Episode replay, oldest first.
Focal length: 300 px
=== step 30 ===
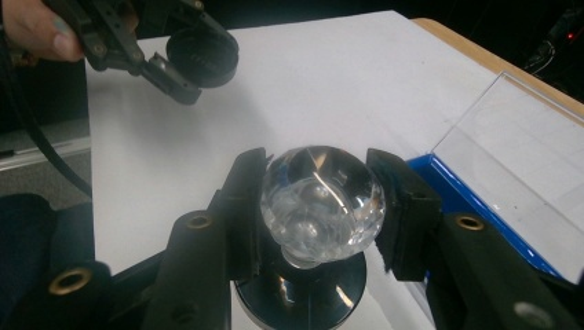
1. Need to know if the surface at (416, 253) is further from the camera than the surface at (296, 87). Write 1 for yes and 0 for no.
0
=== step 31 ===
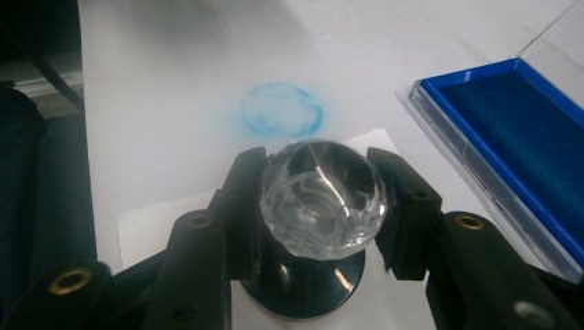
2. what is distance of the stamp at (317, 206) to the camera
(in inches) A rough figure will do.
3 inches
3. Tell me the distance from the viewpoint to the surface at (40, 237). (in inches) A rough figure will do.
5 inches
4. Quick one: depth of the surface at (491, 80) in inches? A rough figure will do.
8 inches
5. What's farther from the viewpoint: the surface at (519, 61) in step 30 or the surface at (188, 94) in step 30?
the surface at (519, 61) in step 30
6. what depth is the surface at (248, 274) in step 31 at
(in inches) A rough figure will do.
3 inches
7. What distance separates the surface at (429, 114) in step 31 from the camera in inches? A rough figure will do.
7 inches
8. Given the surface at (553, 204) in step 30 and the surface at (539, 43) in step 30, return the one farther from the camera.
the surface at (539, 43) in step 30
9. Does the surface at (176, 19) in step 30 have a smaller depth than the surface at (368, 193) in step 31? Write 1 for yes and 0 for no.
0
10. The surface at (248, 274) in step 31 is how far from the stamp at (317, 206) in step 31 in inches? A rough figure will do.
1 inch
